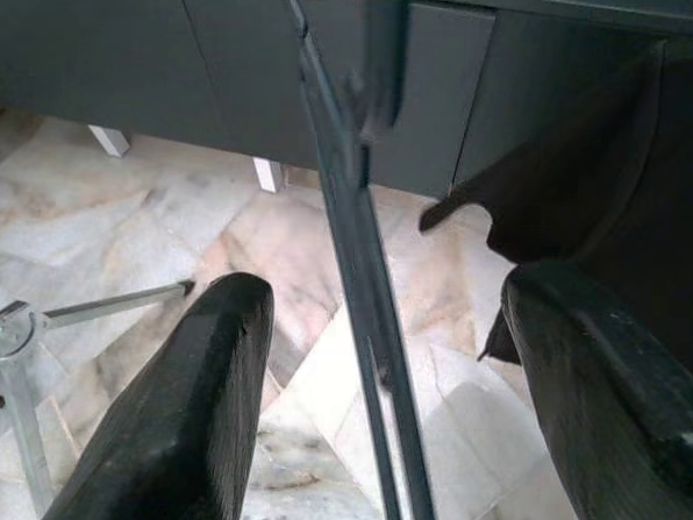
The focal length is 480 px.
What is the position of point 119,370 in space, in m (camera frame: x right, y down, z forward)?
(-0.416, 0.203, 0.878)

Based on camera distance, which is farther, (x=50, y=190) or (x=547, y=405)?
(x=50, y=190)

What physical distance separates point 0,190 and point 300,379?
32.39 inches

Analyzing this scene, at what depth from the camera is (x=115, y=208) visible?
1048 mm

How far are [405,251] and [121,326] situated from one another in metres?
0.572

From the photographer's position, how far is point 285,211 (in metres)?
1.027

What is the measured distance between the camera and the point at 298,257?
970 mm

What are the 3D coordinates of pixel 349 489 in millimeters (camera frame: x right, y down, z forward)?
(6, 372, 765)

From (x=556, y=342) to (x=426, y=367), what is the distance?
0.807m

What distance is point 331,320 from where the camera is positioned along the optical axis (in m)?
0.904

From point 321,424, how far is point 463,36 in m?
0.630

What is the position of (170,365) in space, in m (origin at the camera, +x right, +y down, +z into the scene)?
(-0.024, 0.014, 0.064)

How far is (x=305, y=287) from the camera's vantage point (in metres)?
0.938

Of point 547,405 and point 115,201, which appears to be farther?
point 115,201

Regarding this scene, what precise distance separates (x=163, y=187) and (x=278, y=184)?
0.868 feet

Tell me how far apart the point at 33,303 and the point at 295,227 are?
0.539m

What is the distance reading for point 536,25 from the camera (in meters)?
0.461

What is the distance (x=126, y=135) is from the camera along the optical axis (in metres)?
1.139

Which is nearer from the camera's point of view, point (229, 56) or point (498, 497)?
point (229, 56)

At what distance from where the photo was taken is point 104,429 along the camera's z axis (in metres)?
0.062

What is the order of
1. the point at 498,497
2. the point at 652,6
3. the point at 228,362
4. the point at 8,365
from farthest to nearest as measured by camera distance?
the point at 498,497
the point at 8,365
the point at 652,6
the point at 228,362

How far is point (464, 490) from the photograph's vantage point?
760 millimetres

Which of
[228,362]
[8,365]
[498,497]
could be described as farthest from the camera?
[498,497]
